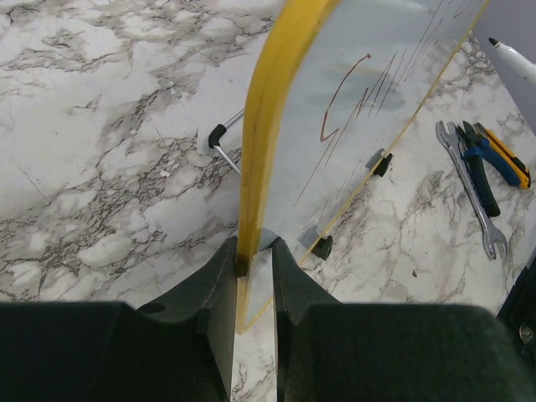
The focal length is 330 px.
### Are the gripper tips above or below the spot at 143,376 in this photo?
Above

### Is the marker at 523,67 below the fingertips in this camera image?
No

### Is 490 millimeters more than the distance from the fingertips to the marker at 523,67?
Yes

